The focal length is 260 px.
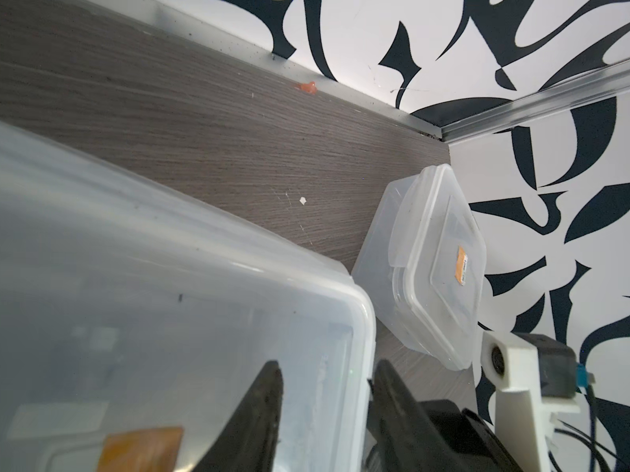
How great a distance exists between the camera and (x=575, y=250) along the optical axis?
0.436 meters

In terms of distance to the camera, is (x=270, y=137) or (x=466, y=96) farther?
(x=466, y=96)

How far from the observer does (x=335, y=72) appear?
0.320 m

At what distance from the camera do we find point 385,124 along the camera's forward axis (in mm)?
372

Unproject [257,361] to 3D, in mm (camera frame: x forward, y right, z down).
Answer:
(195, -41, 85)

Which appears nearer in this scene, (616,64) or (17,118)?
(17,118)

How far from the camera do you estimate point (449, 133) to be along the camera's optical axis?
1.787 feet

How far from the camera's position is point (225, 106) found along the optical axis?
21.5 centimetres

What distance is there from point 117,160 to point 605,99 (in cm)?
64.4

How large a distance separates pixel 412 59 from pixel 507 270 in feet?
1.378

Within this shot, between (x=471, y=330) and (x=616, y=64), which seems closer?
(x=471, y=330)

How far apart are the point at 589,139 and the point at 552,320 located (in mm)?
296

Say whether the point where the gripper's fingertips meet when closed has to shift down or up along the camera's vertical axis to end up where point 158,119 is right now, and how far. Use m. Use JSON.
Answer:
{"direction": "up", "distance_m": 0.122}

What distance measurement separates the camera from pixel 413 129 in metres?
0.462

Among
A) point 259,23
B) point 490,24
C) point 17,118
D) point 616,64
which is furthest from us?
point 616,64

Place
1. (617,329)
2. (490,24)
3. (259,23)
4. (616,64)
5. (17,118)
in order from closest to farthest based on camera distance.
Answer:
(17,118)
(259,23)
(490,24)
(616,64)
(617,329)

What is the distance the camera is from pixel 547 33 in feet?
0.974

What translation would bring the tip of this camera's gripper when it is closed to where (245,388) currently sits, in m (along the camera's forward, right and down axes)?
(0.094, -0.051, 0.053)

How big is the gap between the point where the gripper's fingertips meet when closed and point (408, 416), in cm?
3.6

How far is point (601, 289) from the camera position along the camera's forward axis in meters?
0.416

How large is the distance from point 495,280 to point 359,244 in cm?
38.5

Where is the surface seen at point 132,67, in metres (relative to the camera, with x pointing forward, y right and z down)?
(0.173, -0.120, -0.104)

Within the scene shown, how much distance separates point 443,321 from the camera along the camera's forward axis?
0.881 feet

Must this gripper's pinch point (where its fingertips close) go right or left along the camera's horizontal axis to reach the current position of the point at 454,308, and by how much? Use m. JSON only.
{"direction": "right", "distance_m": 0.150}

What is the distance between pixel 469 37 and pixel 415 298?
0.287 m

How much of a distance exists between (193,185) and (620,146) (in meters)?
0.600

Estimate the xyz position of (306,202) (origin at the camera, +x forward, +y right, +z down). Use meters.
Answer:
(0.265, -0.008, -0.032)
